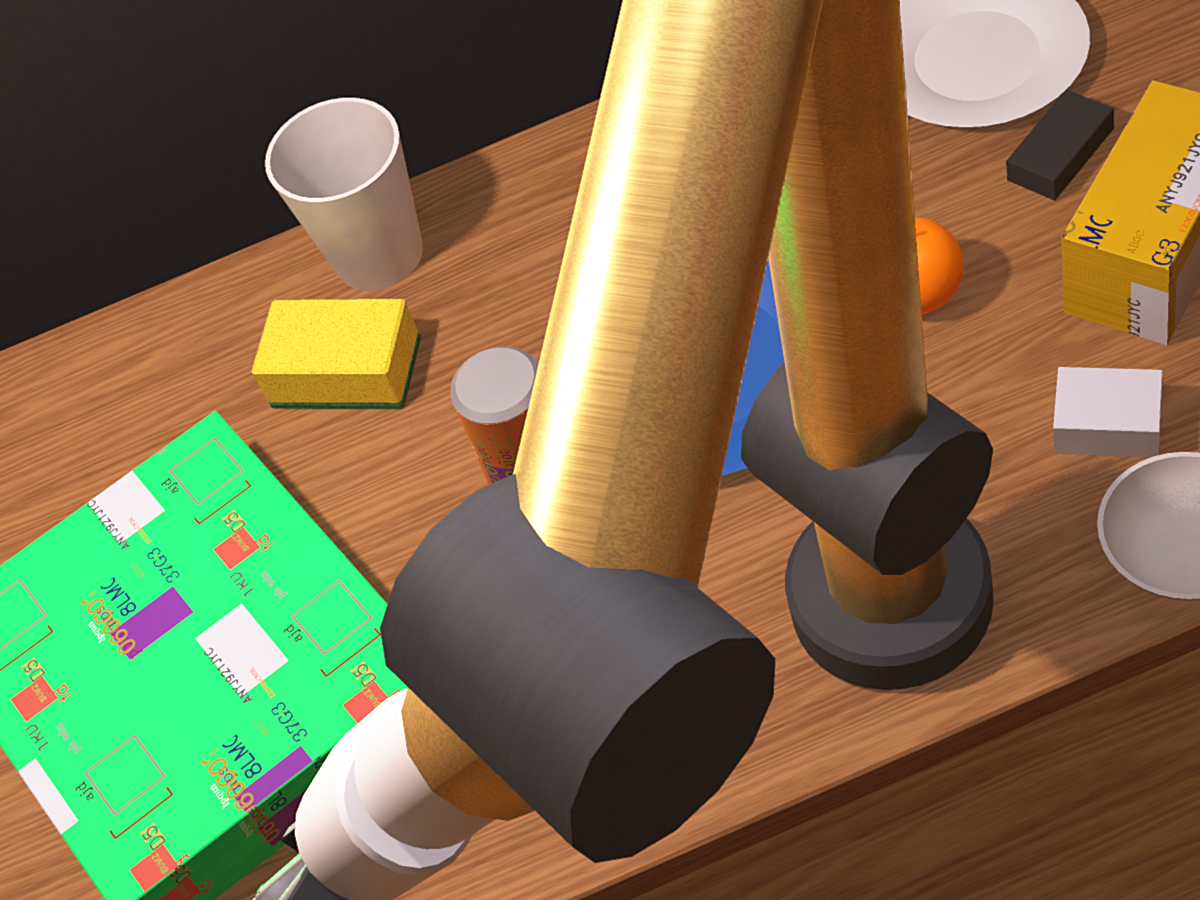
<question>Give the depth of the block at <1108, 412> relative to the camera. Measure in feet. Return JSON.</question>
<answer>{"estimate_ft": 4.0}</answer>
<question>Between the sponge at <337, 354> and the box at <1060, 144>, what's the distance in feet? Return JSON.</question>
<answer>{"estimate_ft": 1.6}</answer>
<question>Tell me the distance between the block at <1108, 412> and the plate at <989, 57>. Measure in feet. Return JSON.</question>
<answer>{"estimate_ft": 1.0}</answer>
